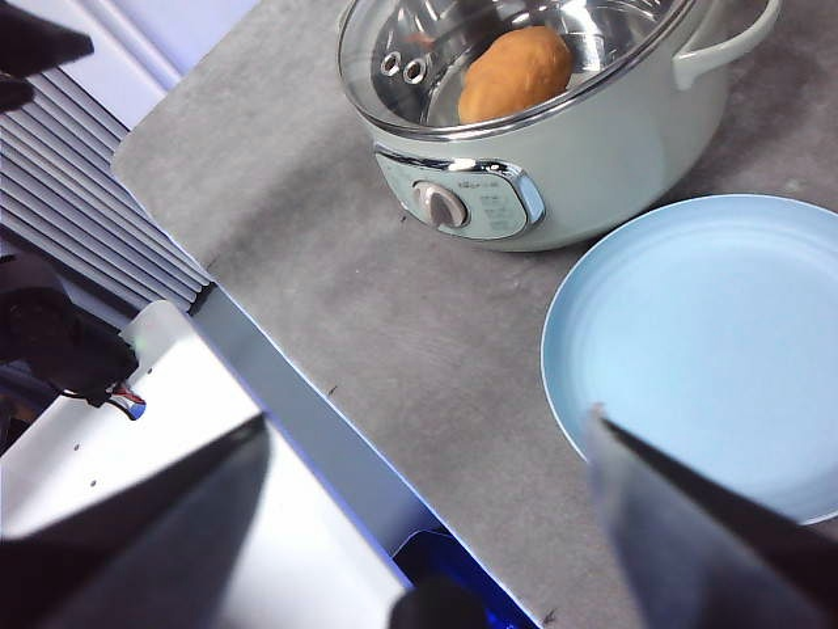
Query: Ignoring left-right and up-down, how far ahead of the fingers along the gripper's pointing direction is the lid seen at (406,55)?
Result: Counting only the direction the gripper points, the lid seen at (406,55) is ahead of the jaw tips by 37cm.
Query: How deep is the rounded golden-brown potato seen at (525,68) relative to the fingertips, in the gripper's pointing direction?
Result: Measured along the approach axis, the fingertips are short of the rounded golden-brown potato seen at (525,68) by 30cm.
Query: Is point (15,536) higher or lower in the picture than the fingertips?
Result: Point (15,536) is lower in the picture.
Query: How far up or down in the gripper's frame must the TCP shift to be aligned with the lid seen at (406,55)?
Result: The gripper's vertical error to the lid seen at (406,55), expressed in its own frame, is 9cm up.
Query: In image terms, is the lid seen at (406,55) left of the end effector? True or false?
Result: True.
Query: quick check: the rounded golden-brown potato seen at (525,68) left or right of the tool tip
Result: Measured against the claw, the rounded golden-brown potato seen at (525,68) lies right.
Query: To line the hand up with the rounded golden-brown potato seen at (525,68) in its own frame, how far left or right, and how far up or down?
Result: The alignment correction needed for the rounded golden-brown potato seen at (525,68) in the end effector's frame is 6cm right and 8cm up.
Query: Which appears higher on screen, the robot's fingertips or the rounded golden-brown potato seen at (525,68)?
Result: In the image, the rounded golden-brown potato seen at (525,68) appears higher than the robot's fingertips.
